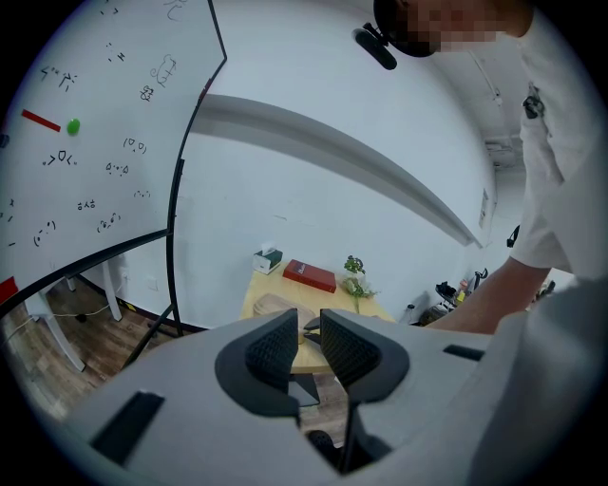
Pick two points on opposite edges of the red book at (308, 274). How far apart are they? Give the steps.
True span ≈ 24.5 cm
Opposite edges: (286, 267), (335, 284)
Apparent span = √((335 - 286)² + (284 - 267)²) = 52 px
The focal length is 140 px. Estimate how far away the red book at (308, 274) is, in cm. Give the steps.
Distance from the camera = focal length × true span / apparent span = 140 × 24.5 / 52 = 66.0 cm
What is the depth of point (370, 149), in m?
0.636
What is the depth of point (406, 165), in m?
0.688
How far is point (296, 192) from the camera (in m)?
0.750
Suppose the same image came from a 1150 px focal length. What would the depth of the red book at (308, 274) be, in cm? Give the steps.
Distance from the camera = focal length × true span / apparent span = 1150 × 24.5 / 52 = 541.8 cm
